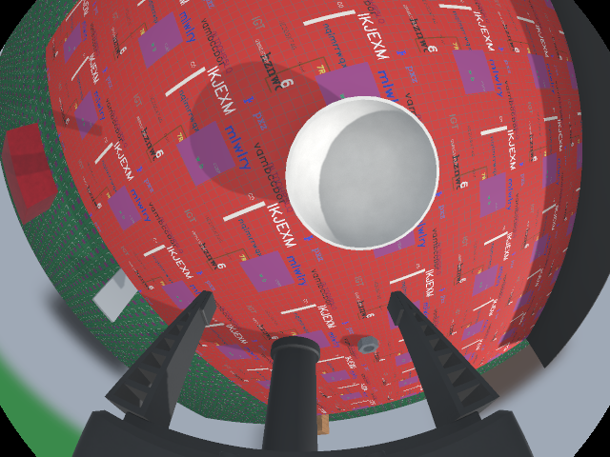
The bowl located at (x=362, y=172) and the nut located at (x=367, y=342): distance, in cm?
That's roughly 28.2 cm.

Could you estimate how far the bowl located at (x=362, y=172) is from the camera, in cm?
About 21.6 cm from the camera.

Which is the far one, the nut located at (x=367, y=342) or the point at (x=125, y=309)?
It's the point at (x=125, y=309).

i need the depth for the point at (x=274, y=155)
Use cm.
About 21.4 cm from the camera.

